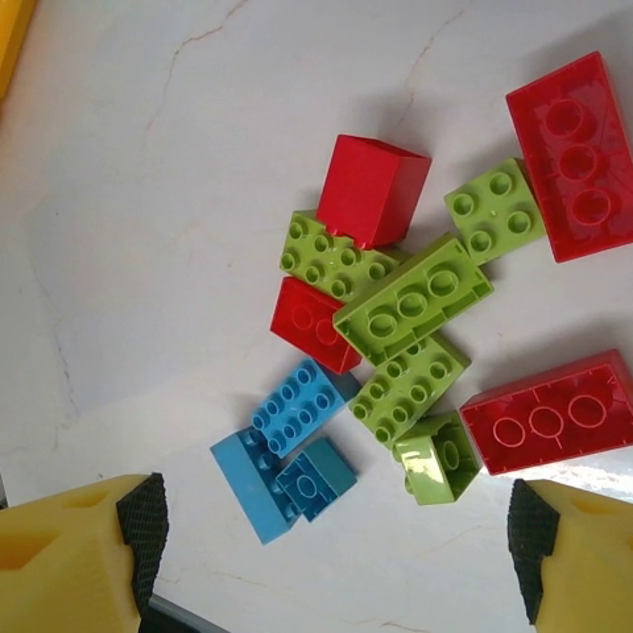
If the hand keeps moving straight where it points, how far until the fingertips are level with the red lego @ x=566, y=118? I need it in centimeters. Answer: Around 12.3 centimeters forward.
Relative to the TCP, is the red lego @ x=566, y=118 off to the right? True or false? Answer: True
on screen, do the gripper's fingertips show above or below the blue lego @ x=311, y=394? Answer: In the frame, the gripper's fingertips are below the blue lego @ x=311, y=394.
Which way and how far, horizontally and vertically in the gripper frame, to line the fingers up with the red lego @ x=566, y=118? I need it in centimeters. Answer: Aligning the claw with the red lego @ x=566, y=118 in the gripper frame takes 7.9 centimeters right and 5.4 centimeters up.
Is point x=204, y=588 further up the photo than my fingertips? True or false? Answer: False.
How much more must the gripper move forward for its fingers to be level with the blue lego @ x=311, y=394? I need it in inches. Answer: Approx. 6.2 inches.
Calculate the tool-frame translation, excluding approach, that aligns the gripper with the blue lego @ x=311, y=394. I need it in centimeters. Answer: The gripper should go 1.3 centimeters left and 8.8 centimeters down.
